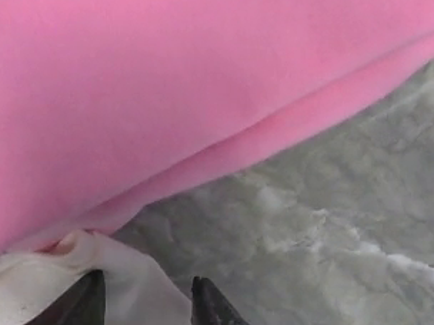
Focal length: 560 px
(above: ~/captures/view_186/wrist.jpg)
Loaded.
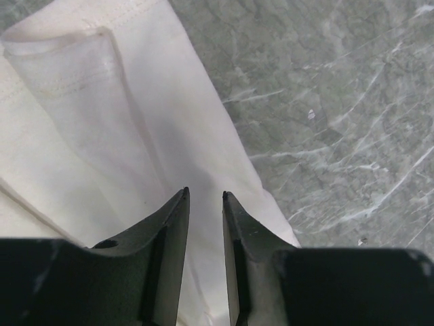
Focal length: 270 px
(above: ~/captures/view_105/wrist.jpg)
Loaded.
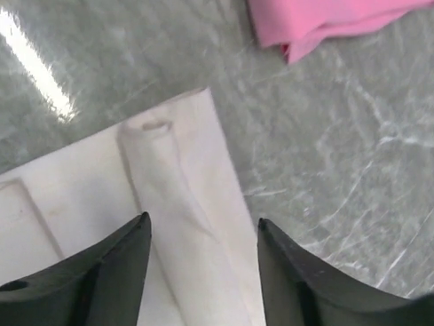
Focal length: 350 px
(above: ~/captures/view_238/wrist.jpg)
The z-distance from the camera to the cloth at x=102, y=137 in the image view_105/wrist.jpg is 151 millimetres.
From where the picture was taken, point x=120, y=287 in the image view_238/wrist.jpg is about 103 millimetres away.
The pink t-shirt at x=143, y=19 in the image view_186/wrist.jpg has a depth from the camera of 111 millimetres.
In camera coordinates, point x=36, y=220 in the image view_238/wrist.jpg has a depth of 197 millimetres.
